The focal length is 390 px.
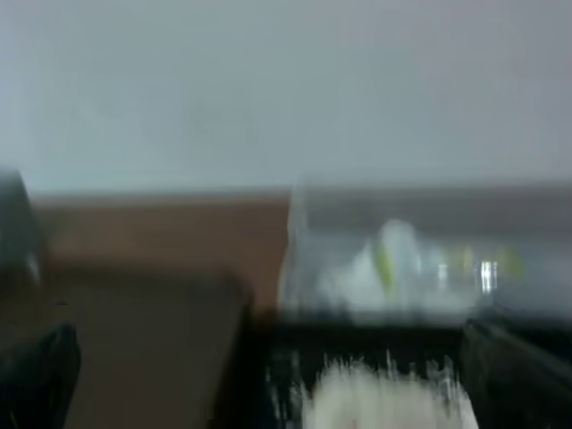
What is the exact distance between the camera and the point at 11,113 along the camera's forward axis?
0.58 meters

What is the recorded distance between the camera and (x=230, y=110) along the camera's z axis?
1.880 ft

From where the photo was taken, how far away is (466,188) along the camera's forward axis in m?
0.62

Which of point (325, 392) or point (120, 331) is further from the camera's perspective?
point (120, 331)

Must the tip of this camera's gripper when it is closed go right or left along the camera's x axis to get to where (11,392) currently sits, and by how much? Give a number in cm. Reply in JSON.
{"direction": "left", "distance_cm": 4.6}

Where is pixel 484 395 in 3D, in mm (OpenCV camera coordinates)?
(41, 38, 83)

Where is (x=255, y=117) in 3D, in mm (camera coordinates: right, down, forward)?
(-46, -145, 577)

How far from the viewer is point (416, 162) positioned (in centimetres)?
60.7

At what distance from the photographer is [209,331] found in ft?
1.16

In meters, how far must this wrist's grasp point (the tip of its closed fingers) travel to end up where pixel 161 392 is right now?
0.24

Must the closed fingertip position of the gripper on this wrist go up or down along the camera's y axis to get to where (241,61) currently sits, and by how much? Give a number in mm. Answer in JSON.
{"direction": "up", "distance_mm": 251}

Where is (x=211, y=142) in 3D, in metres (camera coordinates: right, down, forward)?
(-0.117, -0.112, 0.595)

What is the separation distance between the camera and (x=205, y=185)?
628 millimetres

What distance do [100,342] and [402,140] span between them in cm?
48.1

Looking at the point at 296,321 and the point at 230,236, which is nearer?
the point at 296,321

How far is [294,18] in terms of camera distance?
51.9 centimetres

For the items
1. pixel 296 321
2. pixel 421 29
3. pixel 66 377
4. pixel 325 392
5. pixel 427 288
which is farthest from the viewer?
pixel 421 29

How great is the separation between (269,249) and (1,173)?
1.170 ft

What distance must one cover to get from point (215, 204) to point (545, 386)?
0.55 m

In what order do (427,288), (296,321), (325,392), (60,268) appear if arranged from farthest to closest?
1. (60,268)
2. (427,288)
3. (296,321)
4. (325,392)

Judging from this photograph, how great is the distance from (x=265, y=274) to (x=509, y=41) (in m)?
0.45

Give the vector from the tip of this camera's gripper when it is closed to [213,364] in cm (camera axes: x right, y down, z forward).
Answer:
(-5.4, 9.1, 22.5)

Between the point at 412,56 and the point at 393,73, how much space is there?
3.2 centimetres

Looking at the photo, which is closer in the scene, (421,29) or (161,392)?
(161,392)

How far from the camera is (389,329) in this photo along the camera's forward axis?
0.33 metres

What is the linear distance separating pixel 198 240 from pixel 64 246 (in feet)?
0.59

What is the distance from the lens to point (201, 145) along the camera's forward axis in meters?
0.60
